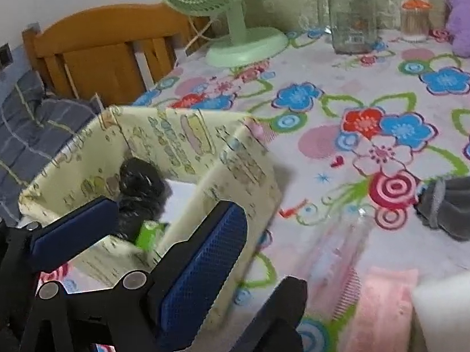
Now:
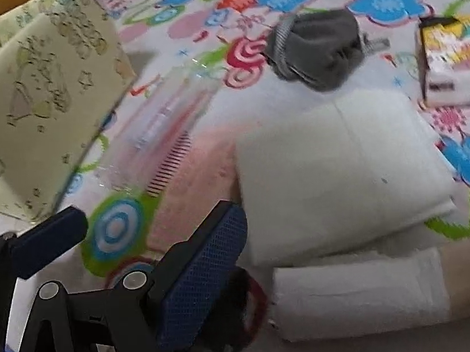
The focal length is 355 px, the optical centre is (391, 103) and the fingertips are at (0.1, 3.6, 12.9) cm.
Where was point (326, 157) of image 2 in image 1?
out of view
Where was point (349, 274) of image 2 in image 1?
out of view
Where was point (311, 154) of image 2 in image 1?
out of view
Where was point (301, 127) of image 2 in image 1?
[467, 288]
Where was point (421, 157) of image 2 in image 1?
out of view
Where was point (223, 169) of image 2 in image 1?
[401, 309]
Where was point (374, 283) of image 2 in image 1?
out of view
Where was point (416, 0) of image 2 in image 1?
out of view
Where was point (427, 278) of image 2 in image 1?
out of view
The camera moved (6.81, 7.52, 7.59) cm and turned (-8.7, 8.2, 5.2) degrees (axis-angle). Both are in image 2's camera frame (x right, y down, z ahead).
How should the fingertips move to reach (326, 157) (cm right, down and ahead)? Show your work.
Same point in image 1: out of view, so can't triangulate
Depth by eye ~ 14.5 cm
Right of the camera = (x - centre x) * depth / focal length = (326 - 391) * 14.5 / 355 = -2.7 cm
Down from the camera = (y - centre y) * depth / focal length = (157 - 103) * 14.5 / 355 = 2.2 cm
Offset = (right, down, depth) - fingertips = (-2.7, 2.2, 14.5) - (0.1, 3.6, 12.9) = (-2.8, -1.4, 1.6) cm
Between the fingers? no
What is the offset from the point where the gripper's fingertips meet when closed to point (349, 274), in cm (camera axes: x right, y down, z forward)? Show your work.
Same point in image 1: out of view, so can't triangulate
Depth by eye ~ 11.2 cm
Right of the camera ~ -1.5 cm
Down from the camera ~ 5.9 cm
Offset = (right, down, depth) - fingertips = (-1.5, 5.9, 11.2) - (0.1, 3.6, 12.9) = (-1.6, 2.3, -1.7) cm
Between the fingers? maybe
